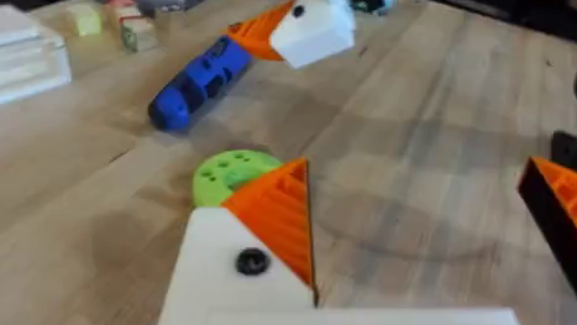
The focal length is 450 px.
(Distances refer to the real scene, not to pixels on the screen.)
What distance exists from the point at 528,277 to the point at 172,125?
349 mm

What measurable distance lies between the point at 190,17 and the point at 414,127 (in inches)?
14.96

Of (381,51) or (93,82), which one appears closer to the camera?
(93,82)

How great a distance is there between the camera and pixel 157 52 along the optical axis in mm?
586

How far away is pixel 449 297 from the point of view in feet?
1.127

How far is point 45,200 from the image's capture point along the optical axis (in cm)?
36.7

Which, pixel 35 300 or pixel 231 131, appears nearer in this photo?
pixel 35 300

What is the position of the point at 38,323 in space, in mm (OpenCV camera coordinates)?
(-153, 99, 288)

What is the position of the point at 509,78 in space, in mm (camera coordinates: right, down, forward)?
(339, -129, 668)

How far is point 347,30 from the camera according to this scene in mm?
309

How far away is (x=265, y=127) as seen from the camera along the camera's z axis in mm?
484

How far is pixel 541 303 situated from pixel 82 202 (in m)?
0.376

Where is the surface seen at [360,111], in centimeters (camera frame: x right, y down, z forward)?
(8.6, -6.1, 53.5)

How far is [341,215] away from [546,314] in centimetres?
17.8

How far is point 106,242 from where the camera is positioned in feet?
1.122

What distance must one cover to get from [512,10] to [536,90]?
117.2 cm

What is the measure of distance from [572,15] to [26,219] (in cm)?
192.6

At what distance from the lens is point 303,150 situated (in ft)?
1.515

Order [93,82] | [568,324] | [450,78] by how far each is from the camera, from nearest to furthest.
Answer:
[568,324]
[93,82]
[450,78]

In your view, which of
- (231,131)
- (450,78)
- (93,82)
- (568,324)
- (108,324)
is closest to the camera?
(108,324)

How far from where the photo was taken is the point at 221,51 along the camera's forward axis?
51.3 cm

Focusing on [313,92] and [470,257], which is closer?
[470,257]

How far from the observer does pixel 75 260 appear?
0.327m
